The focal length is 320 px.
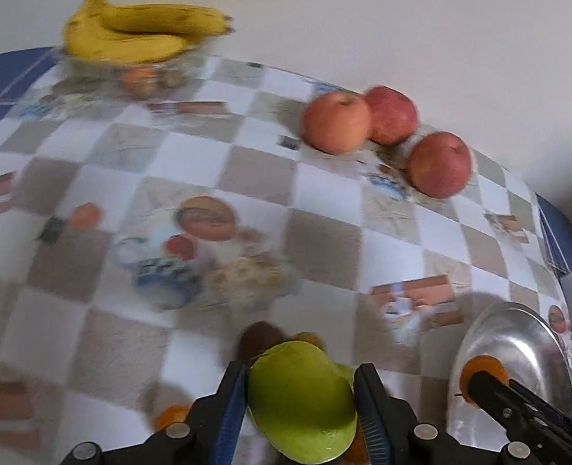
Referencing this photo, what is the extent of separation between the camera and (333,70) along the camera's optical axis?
0.41 m

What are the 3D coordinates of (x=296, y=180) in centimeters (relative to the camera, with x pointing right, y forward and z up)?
(0.9, 29.8, 4.9)

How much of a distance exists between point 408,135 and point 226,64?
0.26 metres

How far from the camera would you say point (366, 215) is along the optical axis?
297 mm

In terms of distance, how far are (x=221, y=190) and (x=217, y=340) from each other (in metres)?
0.13

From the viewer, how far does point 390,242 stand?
0.940ft

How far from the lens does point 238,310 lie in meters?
0.22

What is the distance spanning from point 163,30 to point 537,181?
64.3 centimetres

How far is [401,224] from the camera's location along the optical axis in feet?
1.00

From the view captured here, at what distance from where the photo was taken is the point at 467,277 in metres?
0.29

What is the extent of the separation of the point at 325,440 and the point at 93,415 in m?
0.16

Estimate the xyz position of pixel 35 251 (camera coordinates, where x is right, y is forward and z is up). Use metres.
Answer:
(-0.203, 0.202, -0.005)

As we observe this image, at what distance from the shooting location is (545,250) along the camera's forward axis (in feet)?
1.29

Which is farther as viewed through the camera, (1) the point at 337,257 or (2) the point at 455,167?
(2) the point at 455,167

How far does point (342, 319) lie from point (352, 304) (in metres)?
0.02

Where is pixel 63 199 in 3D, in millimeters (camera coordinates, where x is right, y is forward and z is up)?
(-194, 232, 38)

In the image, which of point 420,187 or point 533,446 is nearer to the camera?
point 533,446

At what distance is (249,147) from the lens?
0.31 meters

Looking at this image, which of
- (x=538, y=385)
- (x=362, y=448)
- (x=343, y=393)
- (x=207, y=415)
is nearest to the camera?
(x=207, y=415)

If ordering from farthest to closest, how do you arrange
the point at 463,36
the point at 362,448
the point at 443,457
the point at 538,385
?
the point at 463,36 → the point at 538,385 → the point at 362,448 → the point at 443,457

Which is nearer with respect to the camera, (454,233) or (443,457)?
(443,457)

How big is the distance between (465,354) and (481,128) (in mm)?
382

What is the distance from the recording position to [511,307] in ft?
0.83
